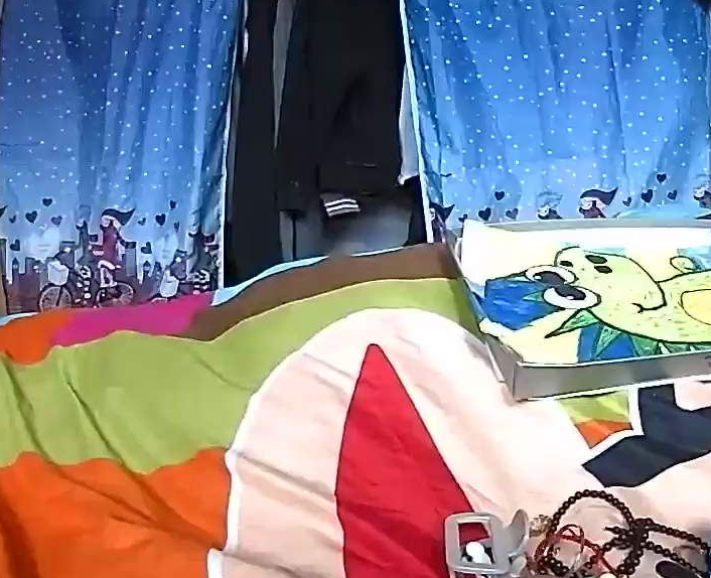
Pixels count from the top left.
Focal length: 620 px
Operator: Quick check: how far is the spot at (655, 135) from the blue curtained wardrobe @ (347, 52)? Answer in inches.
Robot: 25.4 inches.
